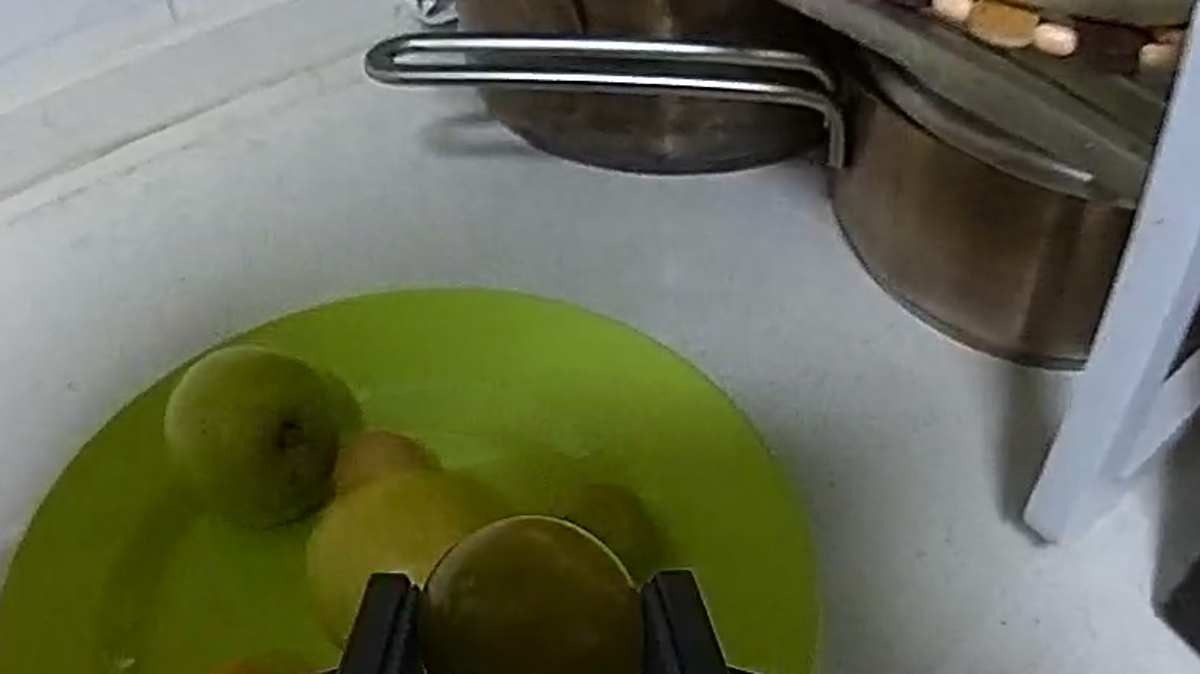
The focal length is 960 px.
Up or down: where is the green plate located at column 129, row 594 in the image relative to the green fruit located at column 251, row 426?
down

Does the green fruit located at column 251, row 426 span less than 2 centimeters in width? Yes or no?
no

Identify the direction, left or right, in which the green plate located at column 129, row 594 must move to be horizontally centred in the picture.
right

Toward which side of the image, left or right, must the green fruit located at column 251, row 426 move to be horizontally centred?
right

